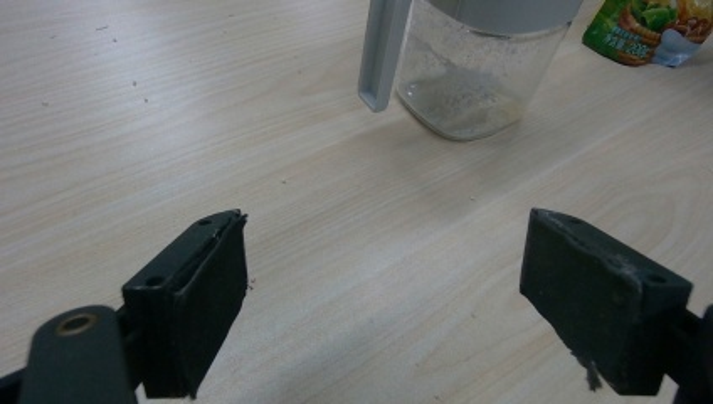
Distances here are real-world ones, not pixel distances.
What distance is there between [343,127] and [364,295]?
0.117m

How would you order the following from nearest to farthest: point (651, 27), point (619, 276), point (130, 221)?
point (619, 276)
point (130, 221)
point (651, 27)

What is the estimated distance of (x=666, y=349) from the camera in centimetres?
6.4

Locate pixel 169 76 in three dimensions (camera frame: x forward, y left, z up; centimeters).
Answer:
(25.6, 13.1, 8.8)

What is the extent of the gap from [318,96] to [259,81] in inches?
1.85

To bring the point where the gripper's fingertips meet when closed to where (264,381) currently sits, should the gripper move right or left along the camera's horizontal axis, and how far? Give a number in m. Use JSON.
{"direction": "left", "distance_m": 0.044}

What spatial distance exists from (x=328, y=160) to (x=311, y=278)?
3.03 inches

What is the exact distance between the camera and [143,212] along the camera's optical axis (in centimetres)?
17.8

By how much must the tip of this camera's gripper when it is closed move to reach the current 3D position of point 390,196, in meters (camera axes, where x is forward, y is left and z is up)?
(0.086, -0.009, 0.009)

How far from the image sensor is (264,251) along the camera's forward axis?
17.3 centimetres

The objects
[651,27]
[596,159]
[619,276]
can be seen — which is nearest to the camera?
[619,276]

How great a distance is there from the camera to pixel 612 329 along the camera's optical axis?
67mm

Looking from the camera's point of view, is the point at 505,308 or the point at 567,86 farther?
the point at 567,86

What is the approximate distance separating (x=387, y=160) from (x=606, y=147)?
5.43 inches

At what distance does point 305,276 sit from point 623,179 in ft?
0.620

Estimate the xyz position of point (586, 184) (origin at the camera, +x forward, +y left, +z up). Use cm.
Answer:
(20.6, -13.2, 1.0)

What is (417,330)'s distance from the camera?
14.9 centimetres

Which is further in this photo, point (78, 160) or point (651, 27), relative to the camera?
point (651, 27)

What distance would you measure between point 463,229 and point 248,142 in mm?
135

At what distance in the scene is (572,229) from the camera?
8.2 cm

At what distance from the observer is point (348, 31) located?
320 millimetres

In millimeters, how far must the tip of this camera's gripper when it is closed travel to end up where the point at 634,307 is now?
64

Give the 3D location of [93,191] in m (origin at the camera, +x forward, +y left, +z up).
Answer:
(0.184, 0.133, 0.005)

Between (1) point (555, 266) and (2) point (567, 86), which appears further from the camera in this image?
(2) point (567, 86)

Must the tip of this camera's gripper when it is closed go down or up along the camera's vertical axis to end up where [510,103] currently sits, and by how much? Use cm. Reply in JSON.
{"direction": "up", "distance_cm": 6.5}

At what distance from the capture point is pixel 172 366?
6.6 centimetres

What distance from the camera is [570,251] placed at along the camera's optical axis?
0.078m
